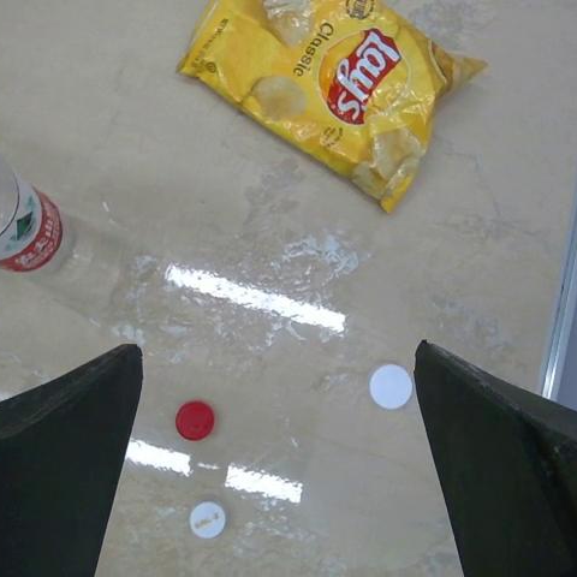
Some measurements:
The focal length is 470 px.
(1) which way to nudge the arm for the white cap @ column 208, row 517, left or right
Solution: left
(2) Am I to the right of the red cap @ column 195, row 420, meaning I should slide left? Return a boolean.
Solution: true
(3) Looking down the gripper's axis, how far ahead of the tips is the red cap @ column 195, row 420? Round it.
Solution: 9 centimetres
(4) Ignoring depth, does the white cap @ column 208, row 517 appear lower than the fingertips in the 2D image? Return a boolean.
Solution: true
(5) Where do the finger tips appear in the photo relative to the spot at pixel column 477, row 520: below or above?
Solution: above
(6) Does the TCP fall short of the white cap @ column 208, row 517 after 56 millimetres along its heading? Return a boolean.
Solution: false
